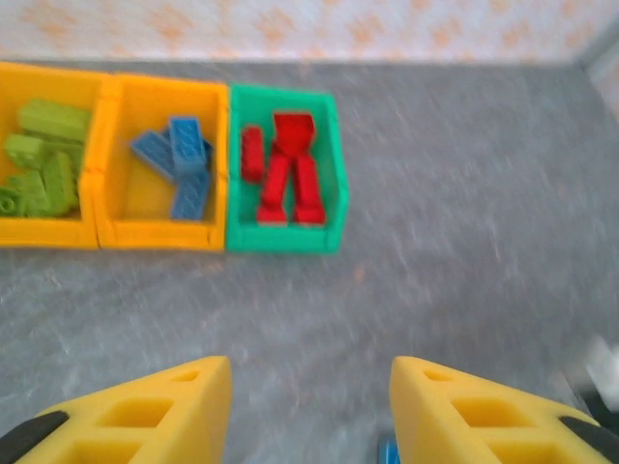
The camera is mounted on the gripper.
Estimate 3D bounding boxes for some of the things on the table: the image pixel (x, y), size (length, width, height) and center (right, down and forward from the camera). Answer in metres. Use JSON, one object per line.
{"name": "yellow plastic bin", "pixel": [132, 203], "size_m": [0.176, 0.121, 0.080], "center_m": [-0.151, -0.067, 0.406]}
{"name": "green plastic bin", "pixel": [250, 104], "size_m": [0.180, 0.120, 0.079], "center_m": [-0.031, -0.064, 0.433]}

